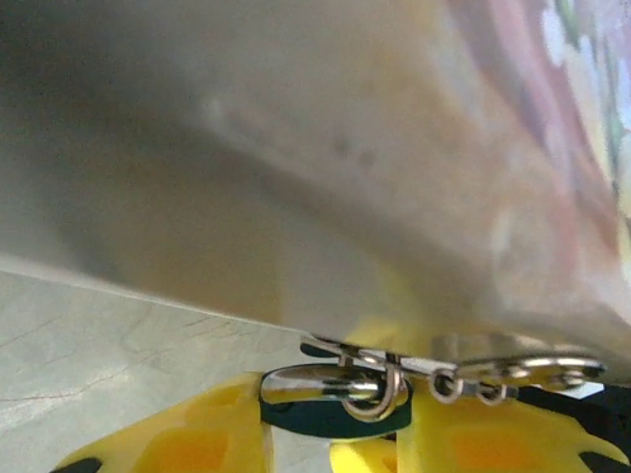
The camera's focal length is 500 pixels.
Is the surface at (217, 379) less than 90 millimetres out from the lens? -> no
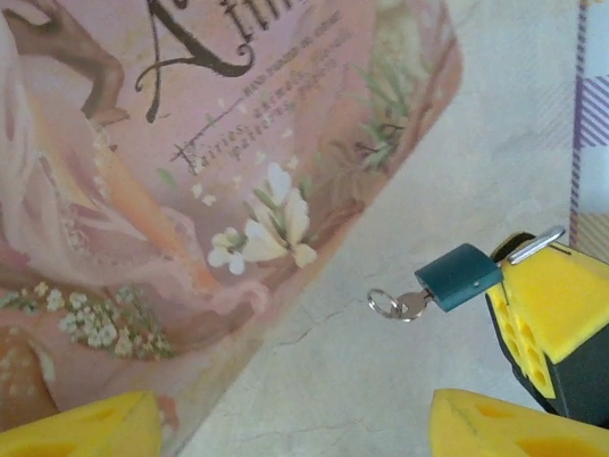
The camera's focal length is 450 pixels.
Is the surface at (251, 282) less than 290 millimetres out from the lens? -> yes
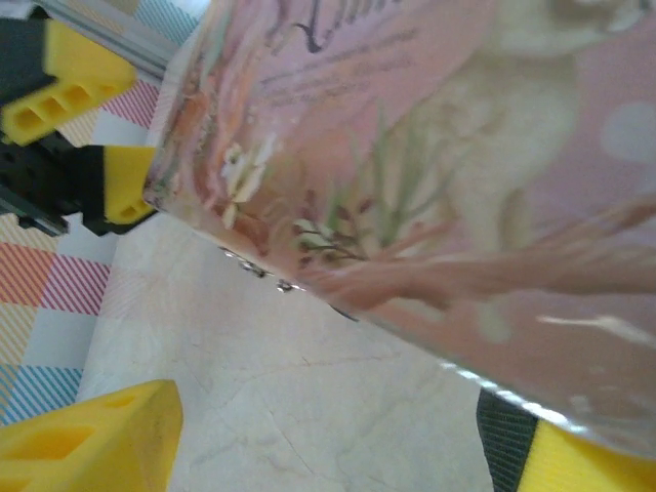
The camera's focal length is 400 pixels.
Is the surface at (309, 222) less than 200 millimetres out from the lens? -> yes
